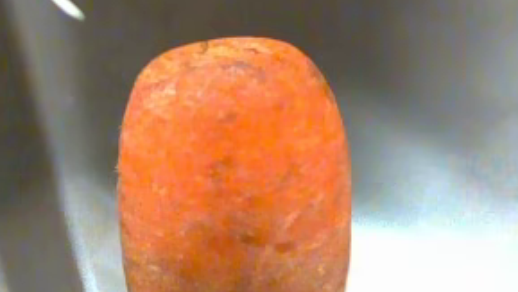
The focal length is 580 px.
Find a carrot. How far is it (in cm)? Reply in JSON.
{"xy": [233, 174], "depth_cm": 6.5}
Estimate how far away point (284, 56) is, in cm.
7.3
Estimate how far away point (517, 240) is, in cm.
11.9
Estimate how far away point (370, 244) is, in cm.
12.2
